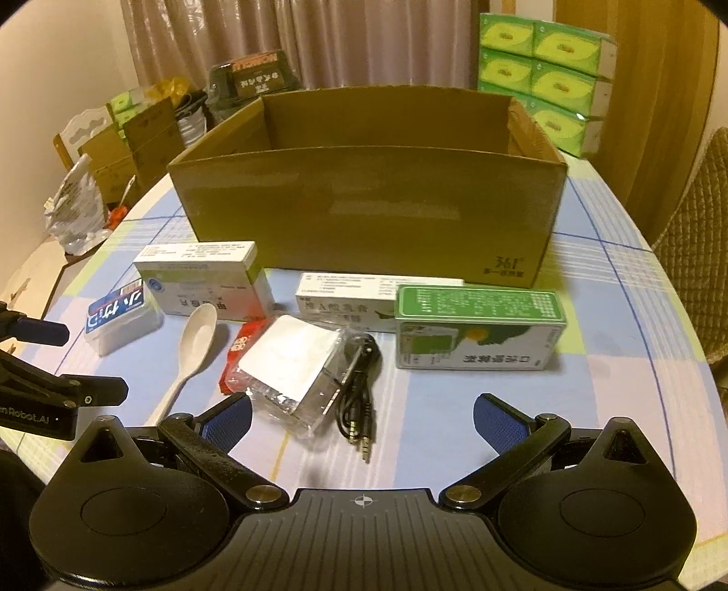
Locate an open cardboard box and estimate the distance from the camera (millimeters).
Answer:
(369, 214), 261 millimeters

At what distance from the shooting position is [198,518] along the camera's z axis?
0.151ft

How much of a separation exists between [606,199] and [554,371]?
0.348m

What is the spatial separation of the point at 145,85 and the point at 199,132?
62.0cm

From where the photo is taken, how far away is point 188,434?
0.255 feet

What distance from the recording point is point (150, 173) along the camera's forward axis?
3.427 ft

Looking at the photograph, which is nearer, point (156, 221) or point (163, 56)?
point (156, 221)

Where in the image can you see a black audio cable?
[360,387]

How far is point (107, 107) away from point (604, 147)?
6.229ft

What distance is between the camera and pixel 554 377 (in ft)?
0.744

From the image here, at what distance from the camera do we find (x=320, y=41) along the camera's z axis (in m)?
1.160

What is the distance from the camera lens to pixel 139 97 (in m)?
1.004

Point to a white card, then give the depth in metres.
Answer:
(290, 368), 0.210 metres

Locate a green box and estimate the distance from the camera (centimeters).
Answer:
(477, 331), 20.6 centimeters

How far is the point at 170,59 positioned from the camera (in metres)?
1.222

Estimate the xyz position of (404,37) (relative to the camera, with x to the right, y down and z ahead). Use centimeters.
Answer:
(18.0, -119.8, 111.0)

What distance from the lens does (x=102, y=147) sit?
857 mm

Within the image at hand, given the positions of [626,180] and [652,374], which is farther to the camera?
[626,180]

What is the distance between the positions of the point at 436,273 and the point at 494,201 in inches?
3.52

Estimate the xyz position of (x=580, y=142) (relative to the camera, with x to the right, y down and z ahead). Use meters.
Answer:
(0.383, -0.301, 0.453)

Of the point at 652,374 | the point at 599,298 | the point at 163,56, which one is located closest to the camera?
the point at 652,374
